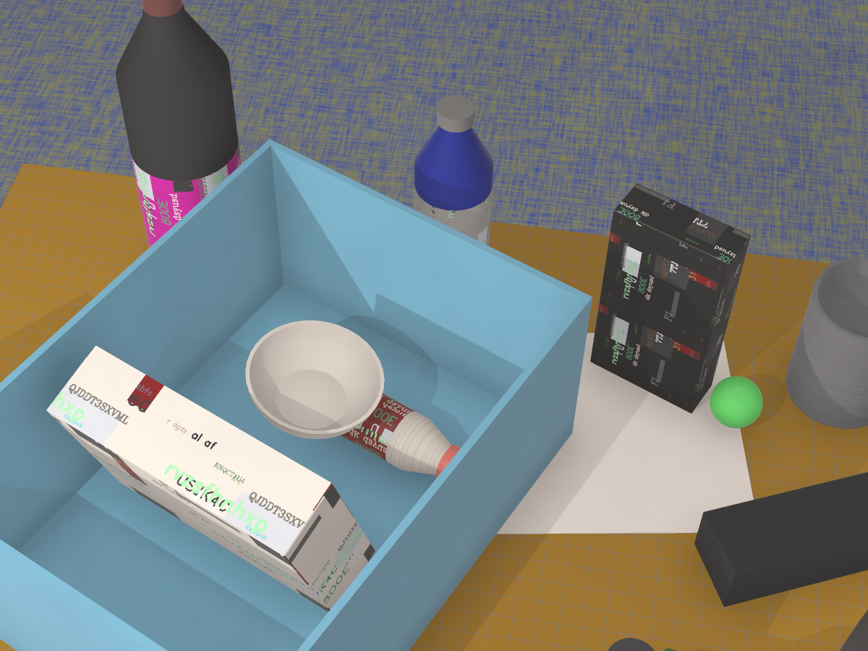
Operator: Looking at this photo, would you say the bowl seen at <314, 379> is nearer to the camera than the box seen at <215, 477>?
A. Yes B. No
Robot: B. No
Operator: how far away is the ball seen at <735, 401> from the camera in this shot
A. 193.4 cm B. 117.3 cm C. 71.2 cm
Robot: B. 117.3 cm
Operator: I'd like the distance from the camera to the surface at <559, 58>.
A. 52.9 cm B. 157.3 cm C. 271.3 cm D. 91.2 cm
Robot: C. 271.3 cm
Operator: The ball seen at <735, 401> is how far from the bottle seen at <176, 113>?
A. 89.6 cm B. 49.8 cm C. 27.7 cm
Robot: B. 49.8 cm
